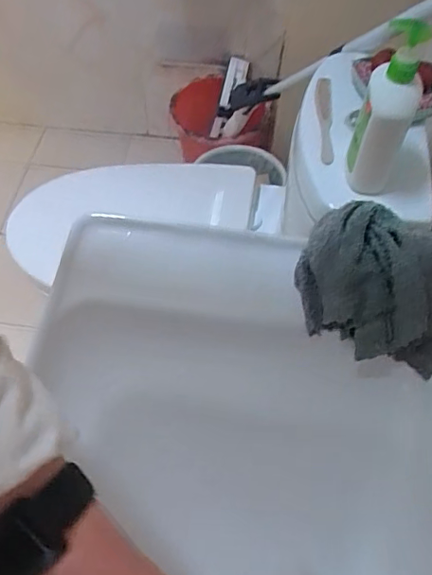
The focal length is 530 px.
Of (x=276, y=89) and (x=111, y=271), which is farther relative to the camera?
(x=276, y=89)

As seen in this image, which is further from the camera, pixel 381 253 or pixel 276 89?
pixel 276 89

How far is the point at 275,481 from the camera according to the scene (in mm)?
464

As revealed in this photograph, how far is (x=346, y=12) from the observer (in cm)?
117.2

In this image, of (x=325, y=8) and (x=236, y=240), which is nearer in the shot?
(x=236, y=240)

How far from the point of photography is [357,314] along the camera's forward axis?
441mm

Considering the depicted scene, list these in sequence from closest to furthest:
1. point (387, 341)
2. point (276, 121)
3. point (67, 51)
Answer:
1. point (387, 341)
2. point (276, 121)
3. point (67, 51)

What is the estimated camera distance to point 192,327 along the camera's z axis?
1.582ft

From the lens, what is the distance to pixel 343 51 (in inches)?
32.70

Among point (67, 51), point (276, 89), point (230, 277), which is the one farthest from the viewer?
point (67, 51)

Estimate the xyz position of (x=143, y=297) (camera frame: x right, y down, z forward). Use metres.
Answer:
(-0.066, 0.010, 0.484)

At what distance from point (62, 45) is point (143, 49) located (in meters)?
0.245

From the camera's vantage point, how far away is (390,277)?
44.1 centimetres

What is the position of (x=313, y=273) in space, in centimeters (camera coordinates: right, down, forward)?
(8.5, -1.1, 47.4)

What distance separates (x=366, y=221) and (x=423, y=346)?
0.370 ft

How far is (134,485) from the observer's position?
47.7cm

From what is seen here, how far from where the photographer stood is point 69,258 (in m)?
0.489

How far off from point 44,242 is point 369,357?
2.658 feet

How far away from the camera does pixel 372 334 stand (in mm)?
443

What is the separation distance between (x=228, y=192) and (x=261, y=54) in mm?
540

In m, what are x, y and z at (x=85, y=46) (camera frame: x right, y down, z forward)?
(-0.368, -0.674, 1.554)

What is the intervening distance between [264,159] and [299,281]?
0.907m

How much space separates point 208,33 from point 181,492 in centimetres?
120.9
